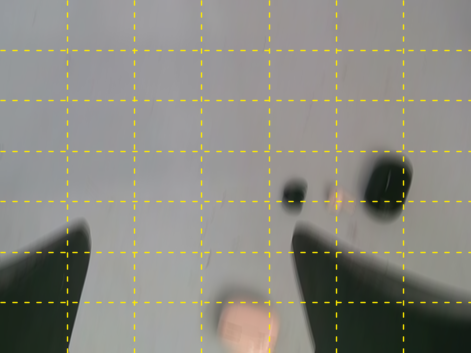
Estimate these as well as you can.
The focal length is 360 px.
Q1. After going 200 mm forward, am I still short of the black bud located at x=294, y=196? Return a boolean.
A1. false

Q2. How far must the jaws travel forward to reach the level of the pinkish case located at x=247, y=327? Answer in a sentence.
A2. Counting only the direction the gripper points, the pinkish case located at x=247, y=327 is ahead of the jaw tips by 24 mm.

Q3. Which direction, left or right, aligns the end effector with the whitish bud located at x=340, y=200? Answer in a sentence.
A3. Relative to the gripper, the whitish bud located at x=340, y=200 is on the right.

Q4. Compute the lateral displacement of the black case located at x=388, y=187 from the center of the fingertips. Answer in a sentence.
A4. Seen from the wrist camera, the black case located at x=388, y=187 is offset from the fingertips by 201 mm to the right.

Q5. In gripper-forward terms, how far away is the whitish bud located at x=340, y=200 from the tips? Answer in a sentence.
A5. The whitish bud located at x=340, y=200 lies ahead of the gripper tips, along the gripper axis, by 143 mm.

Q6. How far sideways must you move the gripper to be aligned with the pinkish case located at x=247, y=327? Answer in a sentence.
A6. Lining my fingers up with the pinkish case located at x=247, y=327 takes a sideways move of 50 mm to the right.

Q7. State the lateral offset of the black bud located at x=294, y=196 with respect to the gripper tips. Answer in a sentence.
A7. Relative to the jaws, the side-to-side position of the black bud located at x=294, y=196 is 106 mm to the right.

